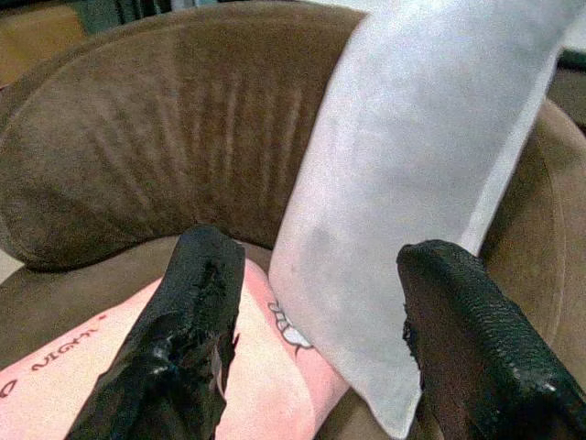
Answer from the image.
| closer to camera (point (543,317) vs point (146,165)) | point (543,317) |
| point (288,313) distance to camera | 40.3 centimetres |
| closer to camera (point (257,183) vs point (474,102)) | point (474,102) |
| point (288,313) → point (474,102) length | 26.9 centimetres |
